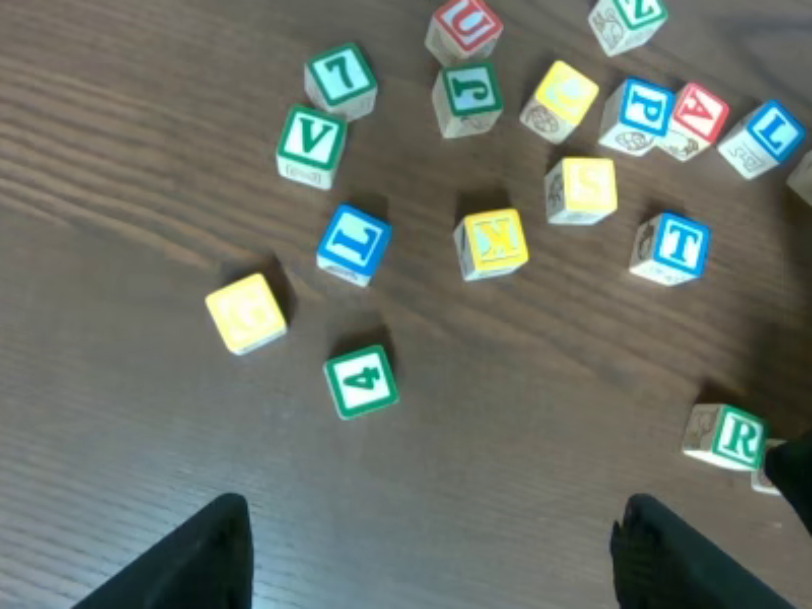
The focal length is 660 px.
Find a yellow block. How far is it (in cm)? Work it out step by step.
Pixel: (567, 92)
Endpoints: (544, 77), (588, 107)
Apparent size = sqrt((588 - 544)^2 + (107 - 77)^2) = 53 px
True size: about 3.0 cm
Distance = focal length * true size / apparent size = 660 * 3.0 / 53 = 37.4 cm
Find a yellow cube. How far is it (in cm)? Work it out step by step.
Pixel: (246, 311)
Endpoints: (232, 285), (261, 343)
Apparent size = sqrt((261 - 232)^2 + (343 - 285)^2) = 65 px
True size: about 3.2 cm
Distance = focal length * true size / apparent size = 660 * 3.2 / 65 = 32.5 cm
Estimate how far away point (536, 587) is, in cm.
35.6
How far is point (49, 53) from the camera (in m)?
0.36
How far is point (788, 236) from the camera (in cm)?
41.6
